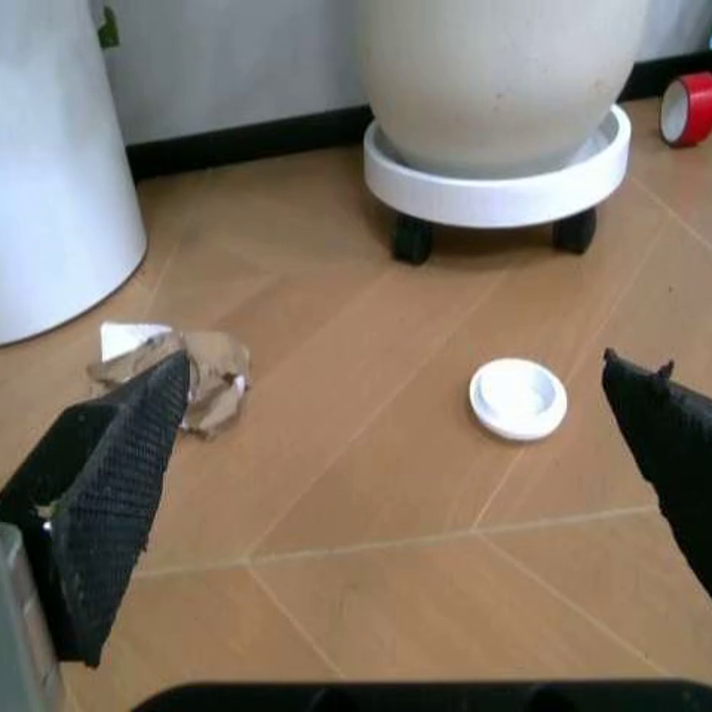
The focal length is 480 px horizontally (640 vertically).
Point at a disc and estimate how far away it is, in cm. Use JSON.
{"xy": [518, 398], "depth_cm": 49.0}
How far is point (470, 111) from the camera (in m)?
0.577
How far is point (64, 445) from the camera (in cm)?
8.7
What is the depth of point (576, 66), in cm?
54.5
